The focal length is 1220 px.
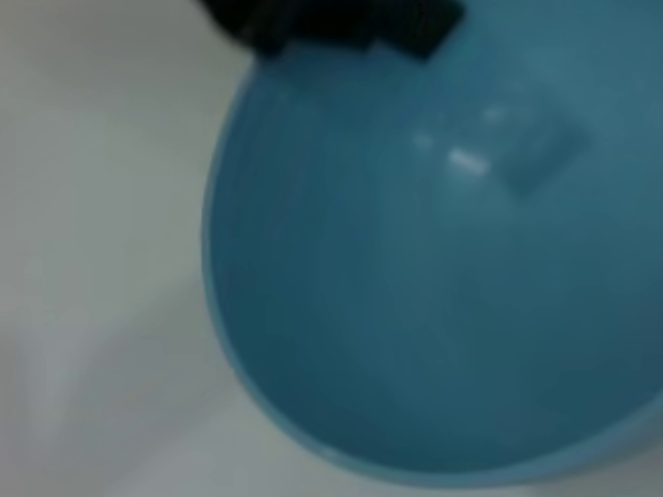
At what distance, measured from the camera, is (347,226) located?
1.193 feet

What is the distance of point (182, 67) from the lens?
0.572 metres

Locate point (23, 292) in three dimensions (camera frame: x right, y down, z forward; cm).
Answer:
(-12.8, 1.8, 51.4)

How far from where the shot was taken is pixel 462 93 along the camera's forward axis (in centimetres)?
36.0

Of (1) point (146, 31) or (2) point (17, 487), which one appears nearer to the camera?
(2) point (17, 487)

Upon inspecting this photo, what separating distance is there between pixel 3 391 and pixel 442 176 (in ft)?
0.689

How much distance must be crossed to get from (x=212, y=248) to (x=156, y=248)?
164mm

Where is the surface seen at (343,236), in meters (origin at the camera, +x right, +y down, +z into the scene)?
(0.004, -0.004, 0.363)

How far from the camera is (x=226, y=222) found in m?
0.343

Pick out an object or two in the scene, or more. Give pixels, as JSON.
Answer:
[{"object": "bowl", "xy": [545, 266]}]

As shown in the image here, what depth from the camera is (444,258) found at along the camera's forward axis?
36.1cm

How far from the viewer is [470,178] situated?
366 mm

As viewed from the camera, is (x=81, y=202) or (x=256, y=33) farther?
(x=81, y=202)

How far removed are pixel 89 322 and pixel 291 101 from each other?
16.7cm

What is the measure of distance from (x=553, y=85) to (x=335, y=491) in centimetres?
14.1

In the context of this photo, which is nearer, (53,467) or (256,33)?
(256,33)

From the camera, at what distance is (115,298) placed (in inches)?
19.12

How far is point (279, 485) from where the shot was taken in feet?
1.285
